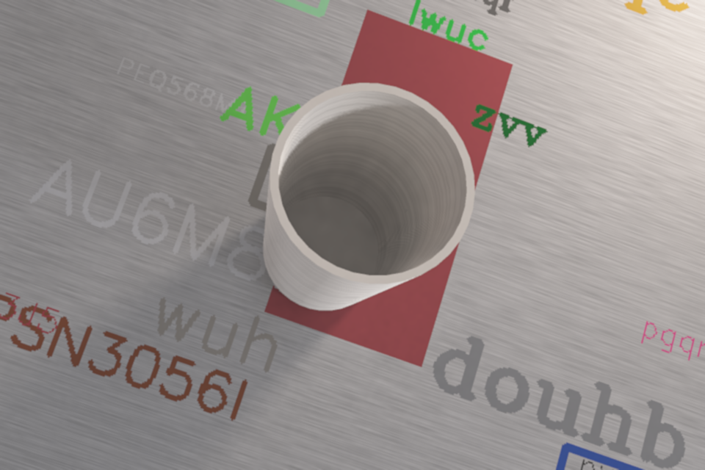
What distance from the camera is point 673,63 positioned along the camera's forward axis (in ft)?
2.09

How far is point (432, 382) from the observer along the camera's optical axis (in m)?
0.58

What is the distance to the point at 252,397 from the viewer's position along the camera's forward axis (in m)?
0.56

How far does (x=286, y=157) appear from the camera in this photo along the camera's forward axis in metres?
0.51

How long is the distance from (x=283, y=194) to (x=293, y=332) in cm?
6.1

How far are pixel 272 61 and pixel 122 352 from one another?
5.60 inches

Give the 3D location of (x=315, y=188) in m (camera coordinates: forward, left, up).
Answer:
(0.575, 0.015, 0.019)

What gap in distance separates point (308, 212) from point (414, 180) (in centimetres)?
6.6

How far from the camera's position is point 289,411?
565 mm

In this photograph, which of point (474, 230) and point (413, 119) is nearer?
point (413, 119)

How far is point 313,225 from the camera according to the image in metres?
0.58

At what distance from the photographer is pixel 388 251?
57.0 cm

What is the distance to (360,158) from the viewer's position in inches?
21.52

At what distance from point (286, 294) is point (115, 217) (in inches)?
3.04

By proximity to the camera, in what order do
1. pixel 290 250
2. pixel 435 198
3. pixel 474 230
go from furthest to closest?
pixel 474 230
pixel 435 198
pixel 290 250

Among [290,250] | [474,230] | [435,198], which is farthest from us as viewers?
[474,230]

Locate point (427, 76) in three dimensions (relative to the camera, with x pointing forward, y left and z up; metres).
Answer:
(0.612, -0.033, 0.070)

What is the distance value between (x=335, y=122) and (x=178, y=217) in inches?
3.82

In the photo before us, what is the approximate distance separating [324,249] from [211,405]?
80 mm

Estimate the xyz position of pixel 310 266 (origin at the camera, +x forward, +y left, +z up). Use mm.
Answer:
(484, 15, -11)

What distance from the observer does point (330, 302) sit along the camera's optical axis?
0.54 meters

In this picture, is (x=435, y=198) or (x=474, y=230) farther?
(x=474, y=230)

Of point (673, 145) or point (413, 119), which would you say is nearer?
point (413, 119)
